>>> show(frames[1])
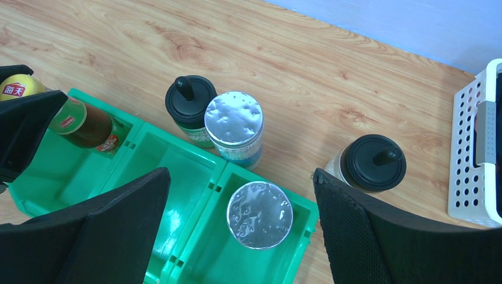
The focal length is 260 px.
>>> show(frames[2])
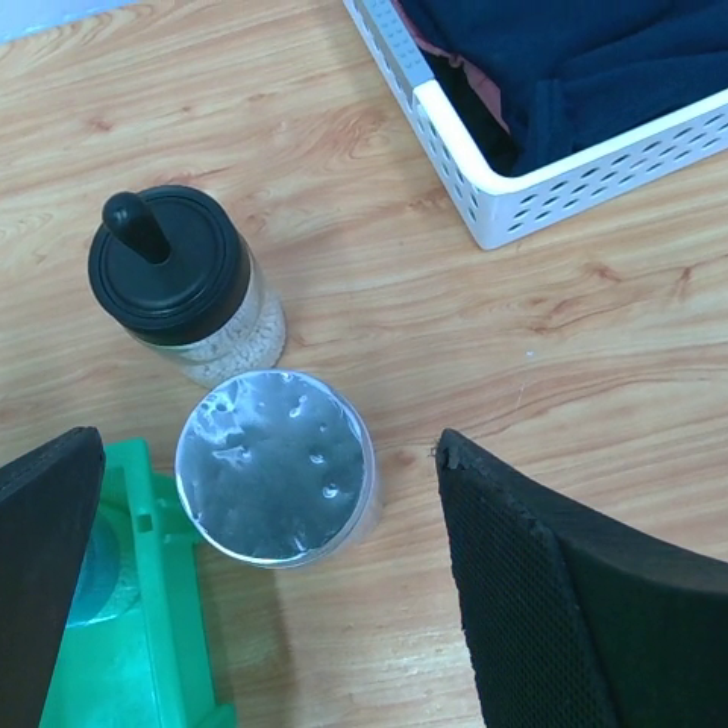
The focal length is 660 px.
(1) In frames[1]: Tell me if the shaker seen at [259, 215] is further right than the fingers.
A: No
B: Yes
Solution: B
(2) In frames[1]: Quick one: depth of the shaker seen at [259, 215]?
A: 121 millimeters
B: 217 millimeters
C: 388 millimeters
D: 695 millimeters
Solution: B
